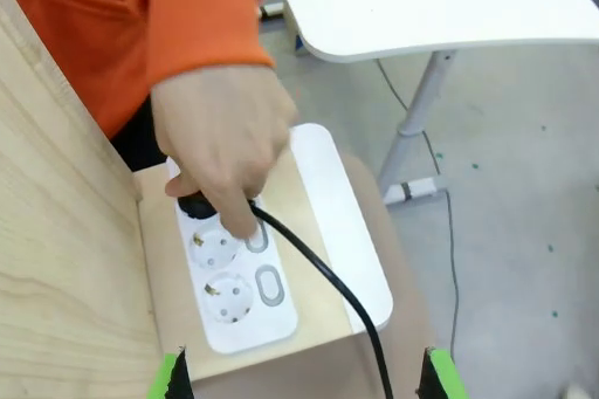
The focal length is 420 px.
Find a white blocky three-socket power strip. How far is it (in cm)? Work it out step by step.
Position in the image: (245, 303)
Endpoints: (192, 282), (280, 260)
Apparent span = √((280 - 192)² + (282 - 260)²) = 91 px
Real span ≈ 6.8 cm
Distance from the camera = focal length · real span / apparent span = 420 · 6.8 / 91 = 31.4 cm
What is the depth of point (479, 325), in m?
1.277
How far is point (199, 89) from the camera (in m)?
0.220
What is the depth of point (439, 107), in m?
1.535
